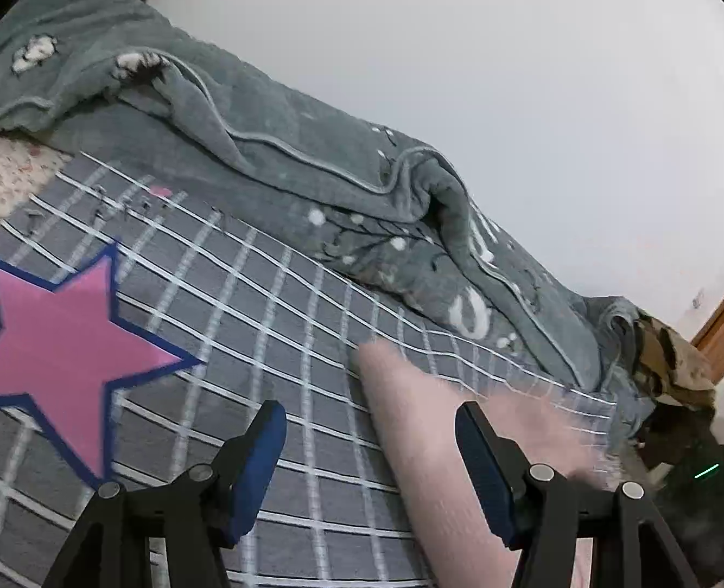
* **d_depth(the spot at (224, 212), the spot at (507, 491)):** 25.7 centimetres
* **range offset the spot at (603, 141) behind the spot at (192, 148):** 41.8 centimetres
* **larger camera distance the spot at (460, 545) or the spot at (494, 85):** the spot at (494, 85)
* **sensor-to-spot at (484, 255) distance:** 56.0 centimetres
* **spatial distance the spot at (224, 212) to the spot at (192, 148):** 8.7 centimetres
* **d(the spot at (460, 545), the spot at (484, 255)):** 48.6 centimetres
